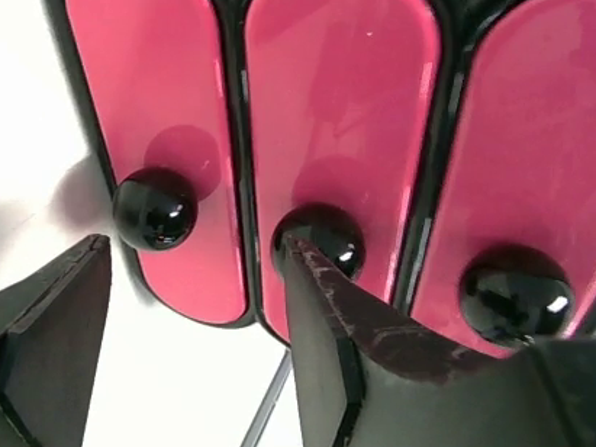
- forward reach from the fingertips to the shallow pink-red drawers at (344, 106): 3.3 cm.
- the shallow pink-red drawers at (344, 106) left/right of gripper: Right.
